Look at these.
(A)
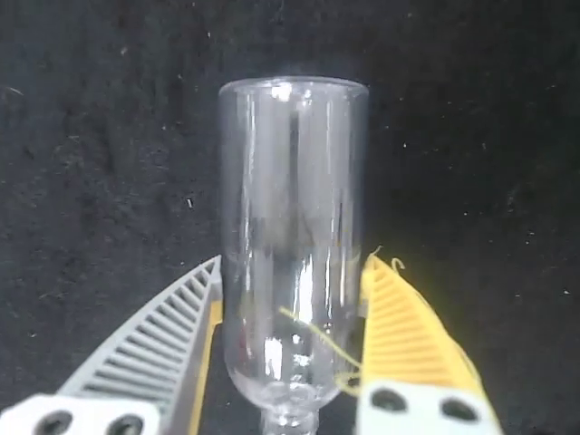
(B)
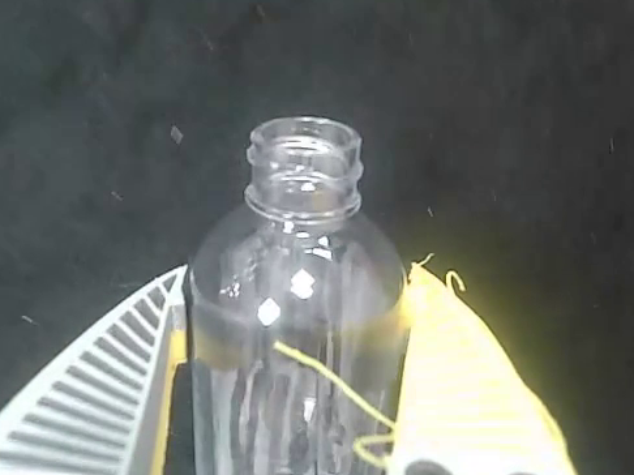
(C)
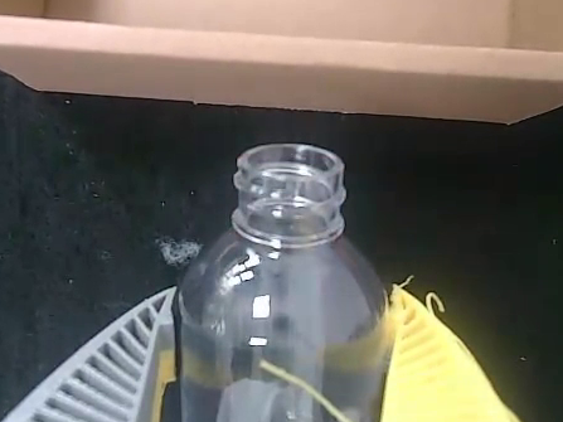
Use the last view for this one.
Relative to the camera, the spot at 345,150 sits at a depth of 7.8 inches.
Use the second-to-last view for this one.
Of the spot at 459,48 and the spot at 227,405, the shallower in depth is the spot at 227,405.
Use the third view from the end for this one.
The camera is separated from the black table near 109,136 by 5.6 inches.
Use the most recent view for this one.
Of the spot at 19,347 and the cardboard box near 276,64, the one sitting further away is the spot at 19,347.
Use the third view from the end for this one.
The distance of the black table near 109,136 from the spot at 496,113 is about 5.1 inches.
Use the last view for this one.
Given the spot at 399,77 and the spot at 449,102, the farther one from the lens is the spot at 449,102.
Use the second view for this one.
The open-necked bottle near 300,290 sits 4.3 inches from the camera.
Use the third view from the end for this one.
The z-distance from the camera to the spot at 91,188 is 5.9 inches.
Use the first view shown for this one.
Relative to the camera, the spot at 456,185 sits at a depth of 5.6 inches.
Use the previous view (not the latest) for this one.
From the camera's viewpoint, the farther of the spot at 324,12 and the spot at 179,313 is the spot at 324,12.
